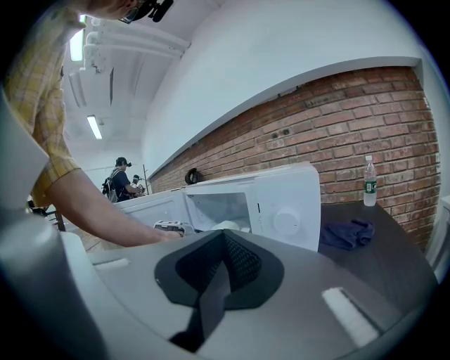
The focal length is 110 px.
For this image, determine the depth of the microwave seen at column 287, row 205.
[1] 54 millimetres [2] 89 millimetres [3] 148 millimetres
3

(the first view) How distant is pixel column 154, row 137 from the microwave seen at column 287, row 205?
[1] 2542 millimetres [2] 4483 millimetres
1

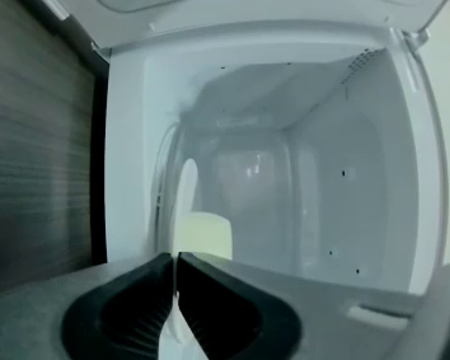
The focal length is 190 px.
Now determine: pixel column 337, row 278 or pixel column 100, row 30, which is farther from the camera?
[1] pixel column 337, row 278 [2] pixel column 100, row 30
1

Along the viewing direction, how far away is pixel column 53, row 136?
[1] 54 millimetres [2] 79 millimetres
2

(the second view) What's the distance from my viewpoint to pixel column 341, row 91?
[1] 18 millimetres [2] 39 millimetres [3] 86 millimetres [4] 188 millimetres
4

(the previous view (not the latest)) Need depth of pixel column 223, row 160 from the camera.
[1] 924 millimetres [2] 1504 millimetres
1

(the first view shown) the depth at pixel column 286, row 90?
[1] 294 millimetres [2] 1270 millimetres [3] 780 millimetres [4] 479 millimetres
4

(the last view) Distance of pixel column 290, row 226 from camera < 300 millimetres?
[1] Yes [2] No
2

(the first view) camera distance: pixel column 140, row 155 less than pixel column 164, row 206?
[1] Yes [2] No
2

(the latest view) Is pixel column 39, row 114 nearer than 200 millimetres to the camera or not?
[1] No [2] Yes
2

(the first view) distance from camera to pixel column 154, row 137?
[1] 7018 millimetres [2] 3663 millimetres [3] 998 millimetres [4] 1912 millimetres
4

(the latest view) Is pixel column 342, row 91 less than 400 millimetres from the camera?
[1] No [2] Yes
2

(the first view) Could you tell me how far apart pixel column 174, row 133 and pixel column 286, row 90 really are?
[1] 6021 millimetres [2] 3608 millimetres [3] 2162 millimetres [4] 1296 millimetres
4

